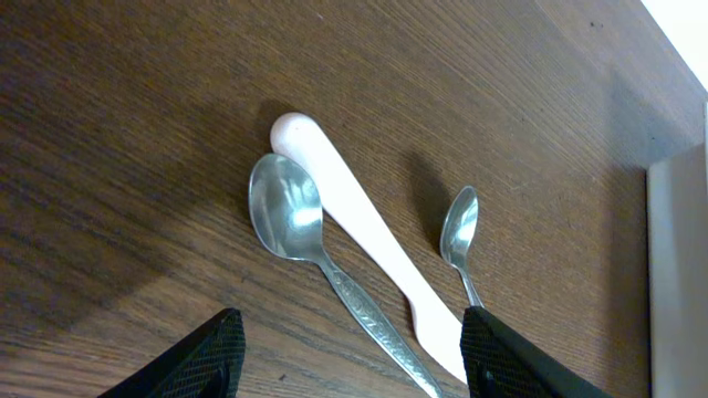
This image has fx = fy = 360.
The large steel spoon located at (304, 233) is the target. Which way does the small steel spoon located at (461, 233) have to move in the image to reach it, right or left?
Answer: left
Is the straight-line separation between the white plastic knife located at (365, 233) and the gripper's fingertips at most 30 mm?
Answer: nope
